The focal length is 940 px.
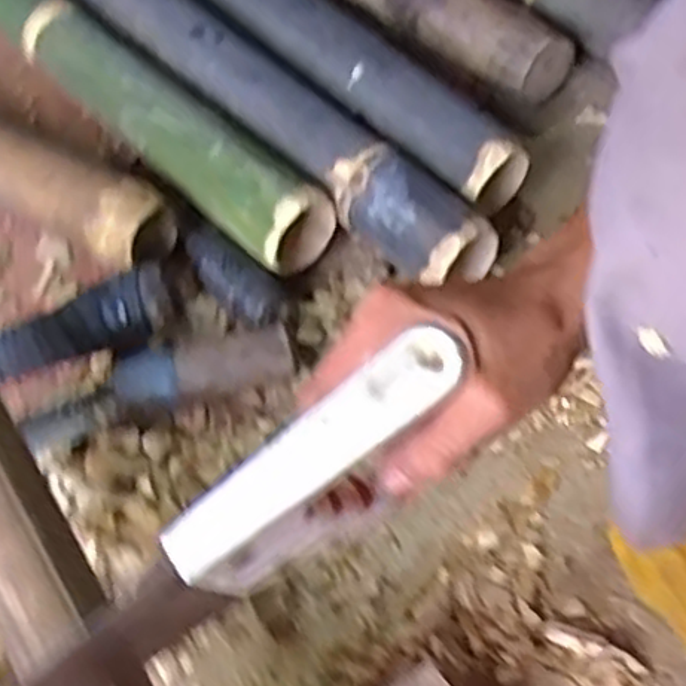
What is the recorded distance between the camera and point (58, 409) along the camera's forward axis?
57.4cm

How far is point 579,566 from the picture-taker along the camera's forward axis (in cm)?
51.4

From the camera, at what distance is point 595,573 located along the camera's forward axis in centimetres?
51.2

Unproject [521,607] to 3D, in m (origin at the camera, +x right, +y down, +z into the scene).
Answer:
(0.094, 0.139, 0.499)

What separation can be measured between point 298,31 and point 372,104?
84 mm

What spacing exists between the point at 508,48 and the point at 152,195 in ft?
0.857

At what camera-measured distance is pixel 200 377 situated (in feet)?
1.816

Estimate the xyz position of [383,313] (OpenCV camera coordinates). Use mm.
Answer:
(15, -11, 340)

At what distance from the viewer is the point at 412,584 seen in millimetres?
512

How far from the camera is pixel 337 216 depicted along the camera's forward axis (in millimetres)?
602

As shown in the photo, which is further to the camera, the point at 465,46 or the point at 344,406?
the point at 465,46

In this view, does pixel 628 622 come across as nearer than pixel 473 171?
Yes

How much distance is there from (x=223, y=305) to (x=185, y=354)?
42mm

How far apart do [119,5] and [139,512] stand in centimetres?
37.4

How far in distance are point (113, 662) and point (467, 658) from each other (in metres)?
0.184

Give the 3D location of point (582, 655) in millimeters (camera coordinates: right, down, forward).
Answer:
(123, 160, 486)

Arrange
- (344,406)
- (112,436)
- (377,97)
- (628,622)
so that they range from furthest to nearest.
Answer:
(377,97) → (112,436) → (628,622) → (344,406)

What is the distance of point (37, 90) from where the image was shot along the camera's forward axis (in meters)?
0.699

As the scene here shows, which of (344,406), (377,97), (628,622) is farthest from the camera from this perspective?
(377,97)

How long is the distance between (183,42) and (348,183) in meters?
0.166

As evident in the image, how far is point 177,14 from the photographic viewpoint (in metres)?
0.662

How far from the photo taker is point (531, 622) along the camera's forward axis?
0.497 metres

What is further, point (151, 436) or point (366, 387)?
point (151, 436)
